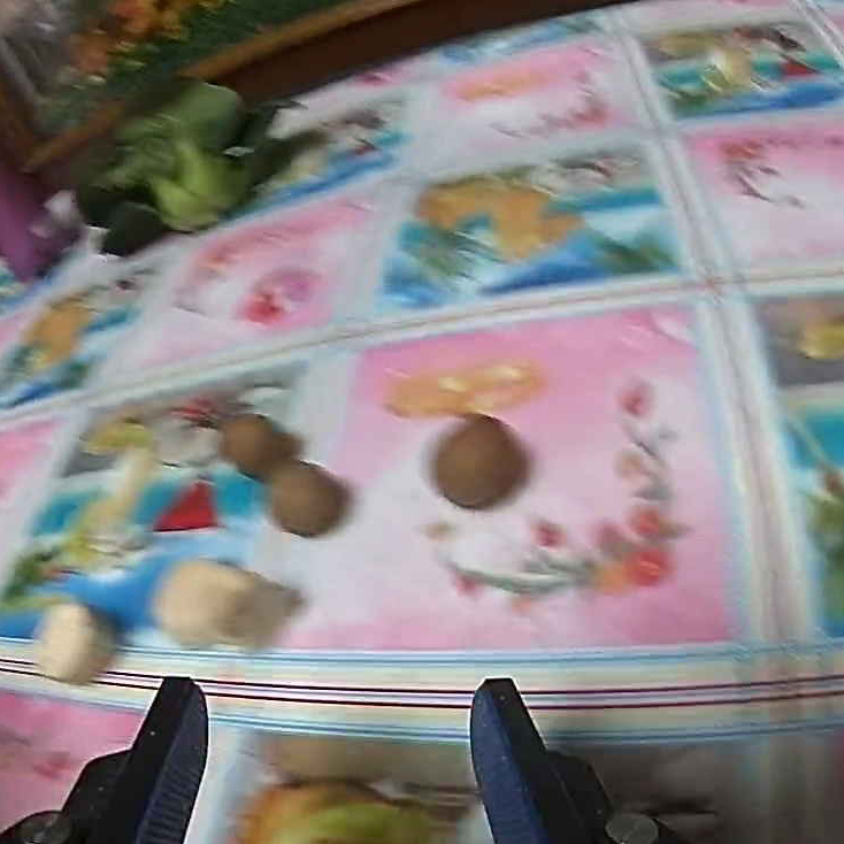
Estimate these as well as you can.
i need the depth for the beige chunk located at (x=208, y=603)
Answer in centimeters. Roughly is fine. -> About 19 cm from the camera.
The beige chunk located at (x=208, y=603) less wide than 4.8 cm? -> yes
